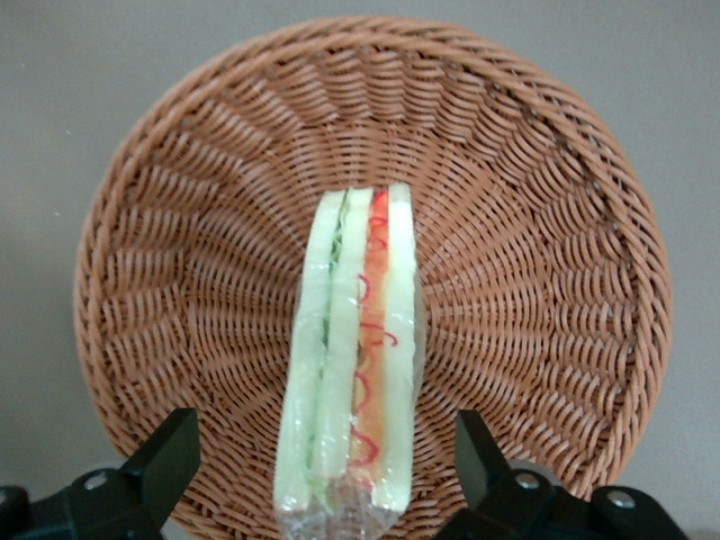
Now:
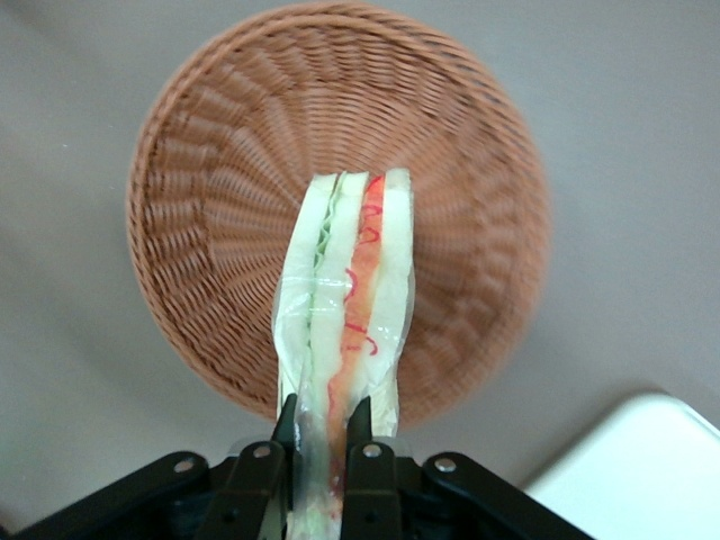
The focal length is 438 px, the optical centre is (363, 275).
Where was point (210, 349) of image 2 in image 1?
hidden
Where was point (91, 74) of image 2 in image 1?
[48, 60]
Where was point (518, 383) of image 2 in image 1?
hidden
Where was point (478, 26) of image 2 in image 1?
[573, 84]
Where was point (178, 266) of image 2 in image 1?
[142, 337]
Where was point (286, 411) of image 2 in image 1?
on the gripper
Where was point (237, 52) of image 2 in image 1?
[278, 65]
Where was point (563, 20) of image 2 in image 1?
[672, 94]
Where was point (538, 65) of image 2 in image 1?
[637, 142]
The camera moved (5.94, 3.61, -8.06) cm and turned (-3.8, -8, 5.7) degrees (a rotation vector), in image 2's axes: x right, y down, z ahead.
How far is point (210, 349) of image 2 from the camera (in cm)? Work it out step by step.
Match in image 1: hidden, so can't triangulate
Depth by eye ≈ 34.4 cm
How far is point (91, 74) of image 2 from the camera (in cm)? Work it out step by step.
Match in image 1: (48, 60)
Lens distortion: small
With the camera's turn undone = (48, 60) rotated by (3.8, 8, -5.7) degrees = (106, 72)
Disparity in x = 106 - 91 = 15 px
Pixels from centre = 106 - 363 = -257 px
Depth = (focal length · move right - pixels from centre · move ahead) / disparity = (438 · 5.94 - (-257) · (-8.06)) / 15 = (2601.72 - 2071.42) / 15 = 530.3 / 15 = 35.4 cm
